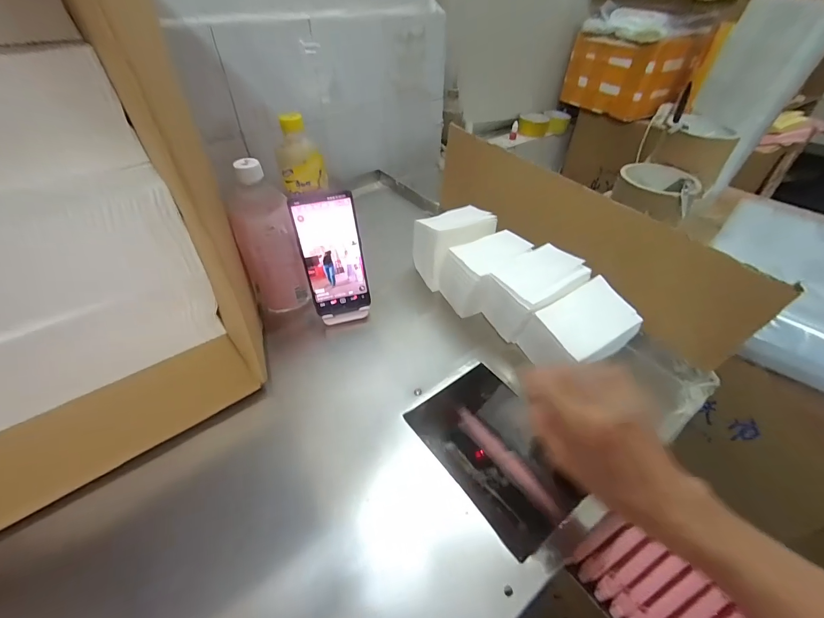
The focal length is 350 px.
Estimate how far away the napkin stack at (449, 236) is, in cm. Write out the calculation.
Edge pixels: (493, 214), (425, 285)
Real span across the line of sight ~ 15.1 cm
Span in pixels = sqrt((493 - 425)**2 + (285 - 214)**2) = 98 px
Distance from the camera = focal length * real span / span in pixels = 350 * 15.1 / 98 = 53.9 cm
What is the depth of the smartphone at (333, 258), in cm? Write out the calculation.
Edge pixels: (318, 193), (344, 323)
Real span across the line of sight ~ 17.2 cm
Span in pixels = sqrt((344 - 318)**2 + (323 - 193)**2) = 133 px
Distance from the camera = focal length * real span / span in pixels = 350 * 17.2 / 133 = 45.3 cm
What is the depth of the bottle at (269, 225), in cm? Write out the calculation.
Edge pixels: (245, 158), (283, 311)
Real span across the line of sight ~ 21.0 cm
Span in pixels = sqrt((283 - 245)**2 + (311 - 158)**2) = 158 px
Distance from the camera = focal length * real span / span in pixels = 350 * 21.0 / 158 = 46.5 cm
